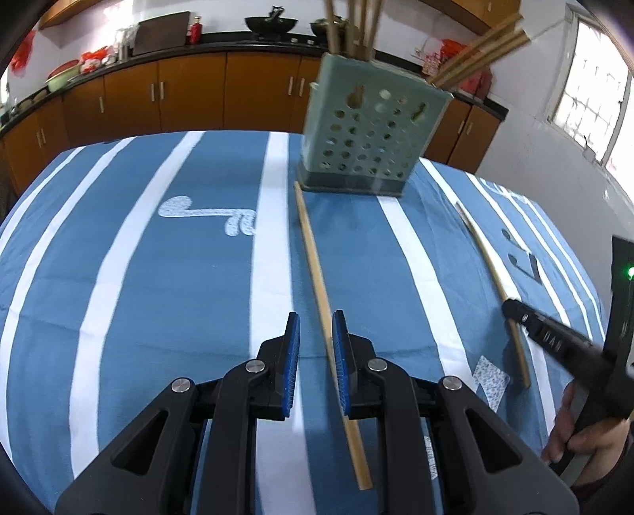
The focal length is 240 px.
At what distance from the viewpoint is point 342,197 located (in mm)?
256

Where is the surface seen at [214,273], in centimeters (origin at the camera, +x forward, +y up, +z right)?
(16.5, -1.2, -7.3)

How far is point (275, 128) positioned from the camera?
4.044 ft

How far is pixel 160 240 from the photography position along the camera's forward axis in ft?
0.57

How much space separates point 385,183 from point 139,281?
0.26 meters

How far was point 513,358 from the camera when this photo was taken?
0.519 ft

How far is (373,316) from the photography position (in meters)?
0.17

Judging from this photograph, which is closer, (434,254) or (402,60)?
(434,254)

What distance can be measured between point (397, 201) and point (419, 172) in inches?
4.92

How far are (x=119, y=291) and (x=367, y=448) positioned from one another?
0.20 m

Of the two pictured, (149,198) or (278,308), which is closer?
(278,308)

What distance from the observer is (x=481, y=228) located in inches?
11.33

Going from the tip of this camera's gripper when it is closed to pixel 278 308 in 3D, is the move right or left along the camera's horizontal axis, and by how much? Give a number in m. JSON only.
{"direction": "left", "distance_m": 0.024}

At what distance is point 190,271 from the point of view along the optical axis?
0.529 feet

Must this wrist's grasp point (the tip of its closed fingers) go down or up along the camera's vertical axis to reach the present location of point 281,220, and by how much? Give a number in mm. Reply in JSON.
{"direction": "up", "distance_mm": 67}

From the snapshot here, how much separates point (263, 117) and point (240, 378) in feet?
4.52

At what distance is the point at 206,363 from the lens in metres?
0.12

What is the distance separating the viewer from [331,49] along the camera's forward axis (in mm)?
141

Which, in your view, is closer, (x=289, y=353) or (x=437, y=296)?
(x=289, y=353)

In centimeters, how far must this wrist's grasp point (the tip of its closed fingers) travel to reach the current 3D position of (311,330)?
2.5

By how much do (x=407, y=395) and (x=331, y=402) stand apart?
0.08 m

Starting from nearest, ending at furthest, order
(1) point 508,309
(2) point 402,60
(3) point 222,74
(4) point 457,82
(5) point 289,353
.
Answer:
(5) point 289,353
(4) point 457,82
(1) point 508,309
(3) point 222,74
(2) point 402,60

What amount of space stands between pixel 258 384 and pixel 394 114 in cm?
23.4

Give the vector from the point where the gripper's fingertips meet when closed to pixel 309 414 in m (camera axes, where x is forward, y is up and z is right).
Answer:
(-0.014, -0.053, -0.003)

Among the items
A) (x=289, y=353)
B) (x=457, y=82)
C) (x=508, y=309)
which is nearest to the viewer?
(x=289, y=353)

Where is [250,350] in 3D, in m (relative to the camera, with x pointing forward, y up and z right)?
(0.136, -0.056, -0.039)

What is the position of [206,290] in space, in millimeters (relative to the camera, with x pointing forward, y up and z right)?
(155, -23, -75)
